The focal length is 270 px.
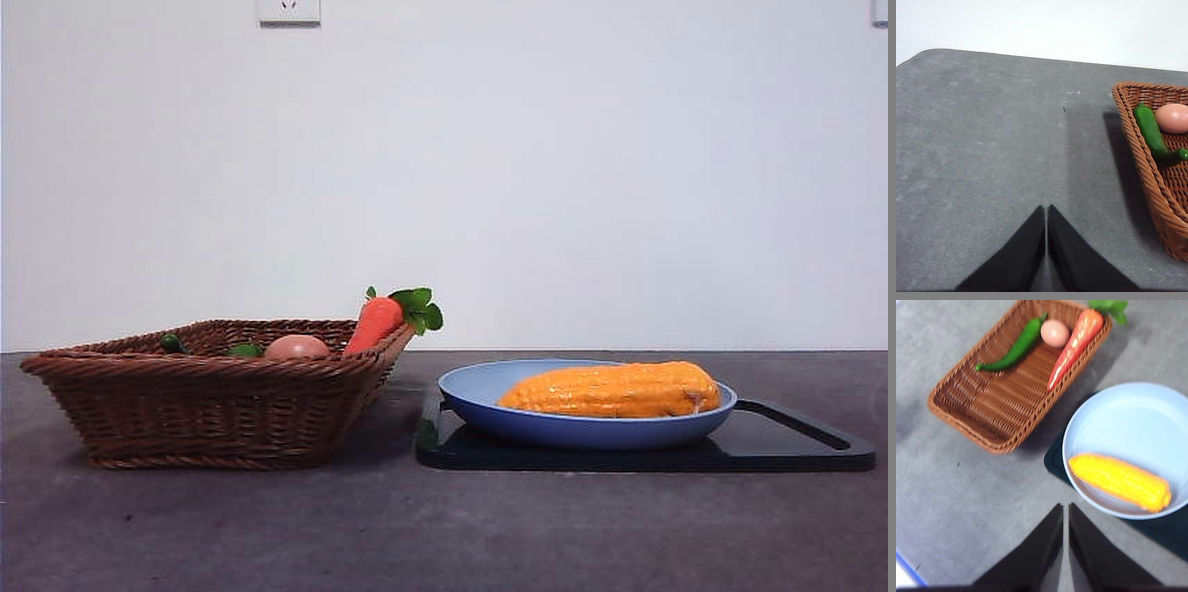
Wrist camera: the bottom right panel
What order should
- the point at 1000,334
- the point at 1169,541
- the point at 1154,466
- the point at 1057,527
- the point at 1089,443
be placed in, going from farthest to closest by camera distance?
the point at 1000,334
the point at 1089,443
the point at 1154,466
the point at 1169,541
the point at 1057,527

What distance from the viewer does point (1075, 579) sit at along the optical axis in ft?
0.324

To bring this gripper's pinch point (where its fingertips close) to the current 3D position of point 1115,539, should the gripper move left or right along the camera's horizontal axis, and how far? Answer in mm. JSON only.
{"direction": "right", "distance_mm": 83}

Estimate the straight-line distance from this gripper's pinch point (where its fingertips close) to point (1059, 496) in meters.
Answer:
0.273

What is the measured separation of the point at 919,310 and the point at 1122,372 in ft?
1.787

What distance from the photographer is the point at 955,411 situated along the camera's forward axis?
475mm

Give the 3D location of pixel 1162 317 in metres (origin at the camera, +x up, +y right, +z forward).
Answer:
(0.237, 0.223, 0.492)

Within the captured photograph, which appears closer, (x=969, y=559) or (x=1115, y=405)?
(x=969, y=559)

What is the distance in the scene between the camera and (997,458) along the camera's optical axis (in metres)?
0.450

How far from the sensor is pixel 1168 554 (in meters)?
0.321

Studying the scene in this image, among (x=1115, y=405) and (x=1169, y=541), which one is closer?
(x=1169, y=541)

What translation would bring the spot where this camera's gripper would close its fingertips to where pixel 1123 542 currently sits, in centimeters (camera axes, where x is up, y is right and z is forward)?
(-9.4, 9.2, 21.9)

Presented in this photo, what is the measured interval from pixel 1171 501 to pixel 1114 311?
11.64 inches

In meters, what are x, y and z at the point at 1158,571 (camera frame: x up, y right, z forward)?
(-0.148, 0.138, 0.317)

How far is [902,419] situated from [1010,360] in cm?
23.6

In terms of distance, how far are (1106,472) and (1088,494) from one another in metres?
0.042

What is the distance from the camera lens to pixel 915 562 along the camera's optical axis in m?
0.407

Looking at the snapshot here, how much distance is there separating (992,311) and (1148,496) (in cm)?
53.2

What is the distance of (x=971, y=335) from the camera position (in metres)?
0.607

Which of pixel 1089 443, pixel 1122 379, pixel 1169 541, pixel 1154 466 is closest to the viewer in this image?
pixel 1169 541

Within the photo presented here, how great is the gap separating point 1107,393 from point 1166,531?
0.213 m

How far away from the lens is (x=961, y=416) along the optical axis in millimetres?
463

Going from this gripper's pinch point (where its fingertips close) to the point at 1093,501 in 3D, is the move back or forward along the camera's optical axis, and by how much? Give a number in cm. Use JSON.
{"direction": "forward", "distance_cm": 23.1}

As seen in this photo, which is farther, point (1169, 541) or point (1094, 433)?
point (1094, 433)

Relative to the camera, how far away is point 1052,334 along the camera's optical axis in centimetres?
47.6

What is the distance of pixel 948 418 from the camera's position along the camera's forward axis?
0.428m

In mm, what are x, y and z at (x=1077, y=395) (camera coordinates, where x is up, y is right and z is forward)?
(87, 60, 466)
